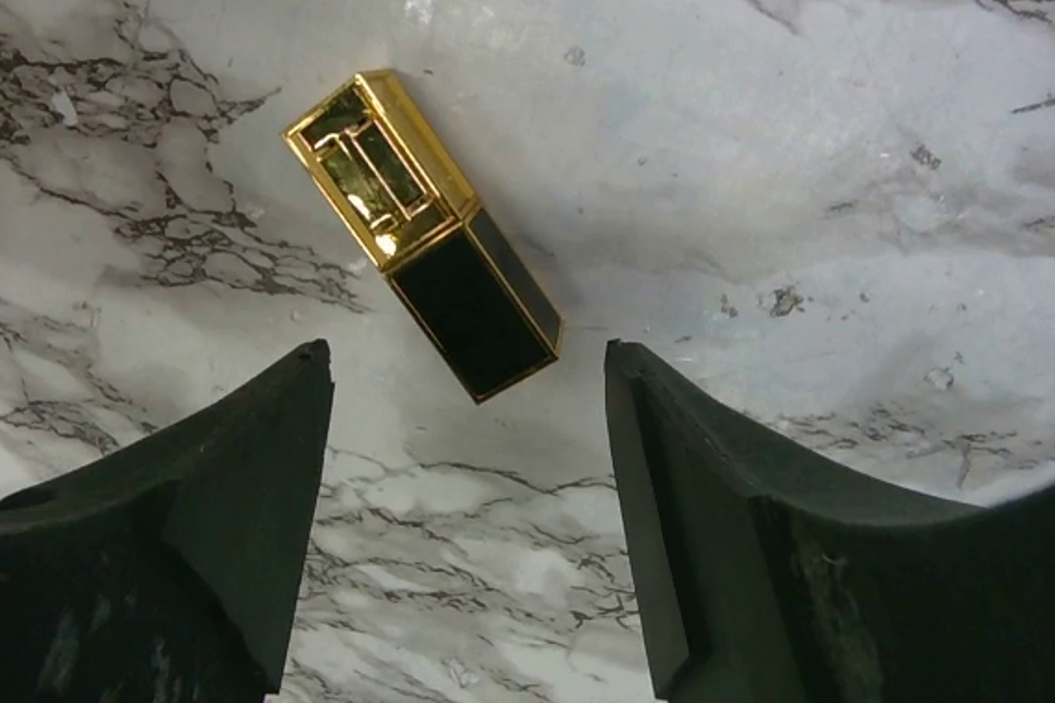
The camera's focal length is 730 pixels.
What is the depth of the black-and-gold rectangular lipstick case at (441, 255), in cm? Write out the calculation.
True size ≈ 7.3 cm
Edge pixels: (332, 94), (523, 376)
Size in the image = √((523 - 332)² + (376 - 94)²) = 341 px
Depth = focal length × true size / size in the image = 730 × 7.3 / 341 = 15.6 cm
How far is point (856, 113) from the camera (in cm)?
15.7
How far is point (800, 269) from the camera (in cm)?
16.8
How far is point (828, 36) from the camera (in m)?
0.154
